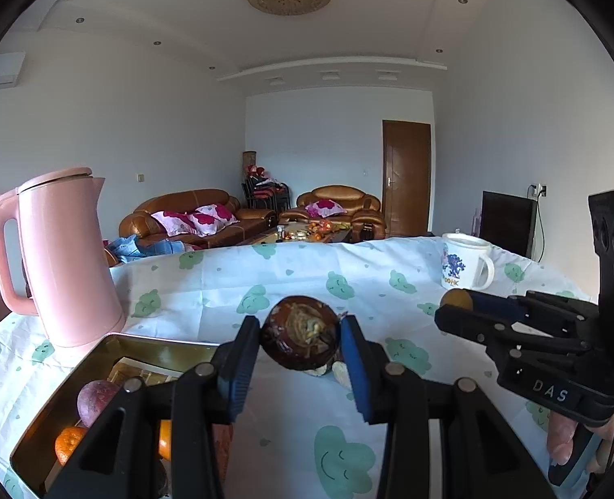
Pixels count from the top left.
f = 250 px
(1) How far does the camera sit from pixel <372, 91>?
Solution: 371 cm
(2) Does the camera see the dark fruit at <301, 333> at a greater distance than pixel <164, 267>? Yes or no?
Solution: No
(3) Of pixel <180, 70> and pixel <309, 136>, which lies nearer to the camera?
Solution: Pixel <180, 70>
